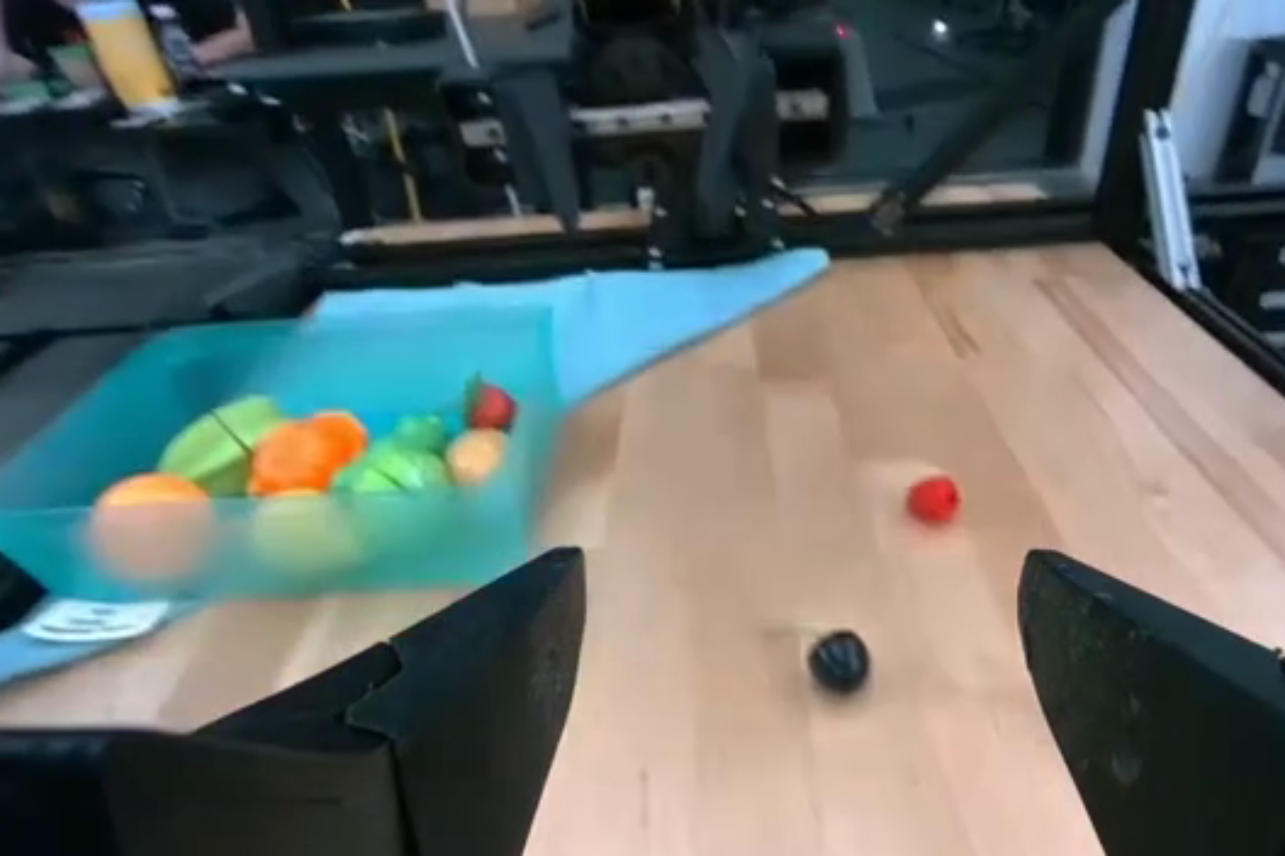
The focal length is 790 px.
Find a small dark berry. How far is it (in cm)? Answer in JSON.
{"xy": [838, 655], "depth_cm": 31.8}
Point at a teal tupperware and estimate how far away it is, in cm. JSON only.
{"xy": [385, 368], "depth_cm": 51.3}
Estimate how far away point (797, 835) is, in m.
0.278
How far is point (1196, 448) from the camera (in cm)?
44.7
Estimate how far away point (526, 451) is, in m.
0.412
